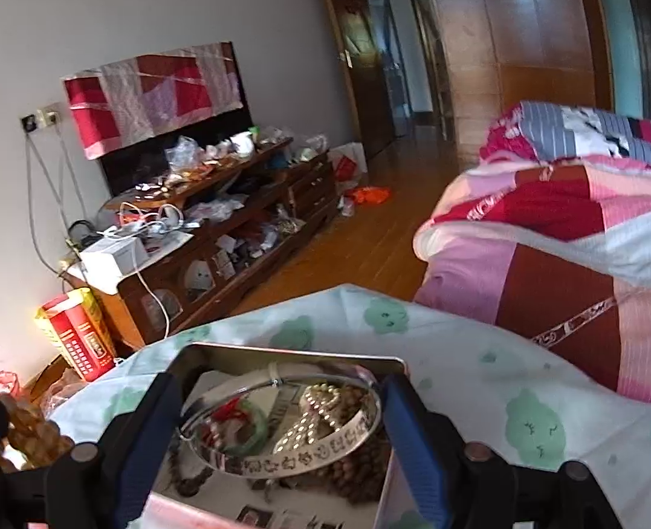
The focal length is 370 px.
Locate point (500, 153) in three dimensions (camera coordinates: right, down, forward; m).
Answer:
(0.543, -0.339, 1.009)

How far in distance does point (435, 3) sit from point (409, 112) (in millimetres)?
1977

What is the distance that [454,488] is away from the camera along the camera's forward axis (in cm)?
6.9

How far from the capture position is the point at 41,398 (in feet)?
3.507

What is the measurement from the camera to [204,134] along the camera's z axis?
1.614m

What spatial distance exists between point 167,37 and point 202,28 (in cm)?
25.8

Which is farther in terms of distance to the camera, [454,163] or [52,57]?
[454,163]

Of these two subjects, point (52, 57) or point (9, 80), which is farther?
point (52, 57)

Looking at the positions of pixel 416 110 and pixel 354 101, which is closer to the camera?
pixel 354 101

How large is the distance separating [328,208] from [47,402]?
169.3cm

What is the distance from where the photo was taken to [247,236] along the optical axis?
5.395 feet

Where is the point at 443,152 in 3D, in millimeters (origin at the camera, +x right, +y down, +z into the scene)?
(1121, -1048, 3248)

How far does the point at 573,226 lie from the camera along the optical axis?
0.564 metres

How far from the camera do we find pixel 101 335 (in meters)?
1.183

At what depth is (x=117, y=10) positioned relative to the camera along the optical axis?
1.231 metres

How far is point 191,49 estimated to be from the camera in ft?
4.783

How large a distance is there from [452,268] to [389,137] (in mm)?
3398
